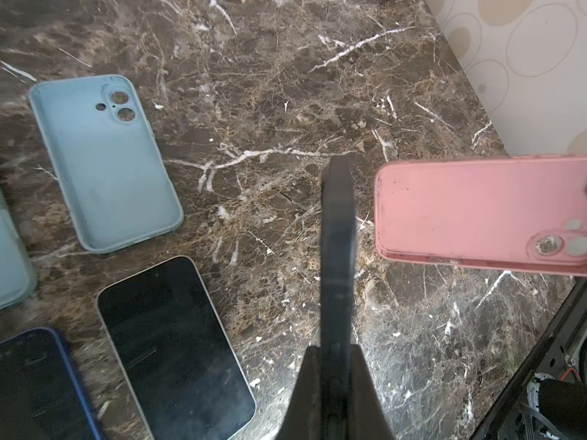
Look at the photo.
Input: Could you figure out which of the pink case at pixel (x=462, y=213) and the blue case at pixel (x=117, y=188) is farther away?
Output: blue case
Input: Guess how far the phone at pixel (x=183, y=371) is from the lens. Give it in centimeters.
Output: 20.1
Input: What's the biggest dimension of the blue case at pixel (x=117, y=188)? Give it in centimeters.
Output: 15.5
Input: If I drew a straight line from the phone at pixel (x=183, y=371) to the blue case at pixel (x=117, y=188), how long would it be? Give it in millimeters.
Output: 159
